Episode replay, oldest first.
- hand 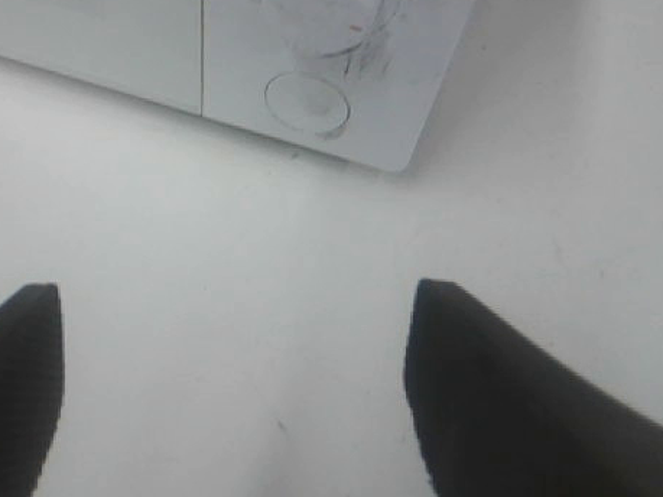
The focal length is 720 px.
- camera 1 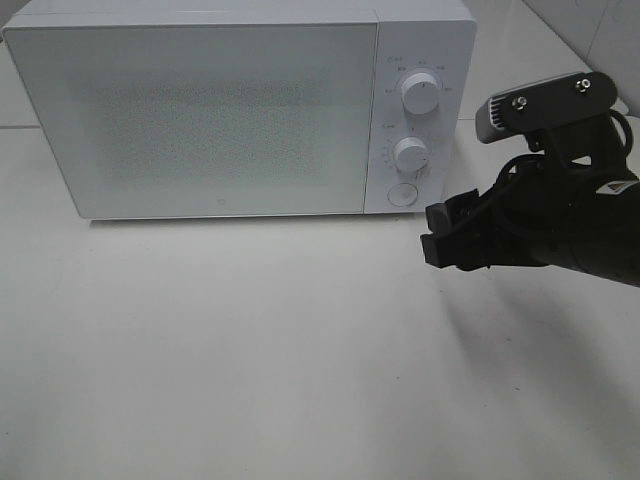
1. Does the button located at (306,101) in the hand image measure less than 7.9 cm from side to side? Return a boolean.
true
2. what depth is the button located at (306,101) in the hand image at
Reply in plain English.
Roughly 29.6 cm.
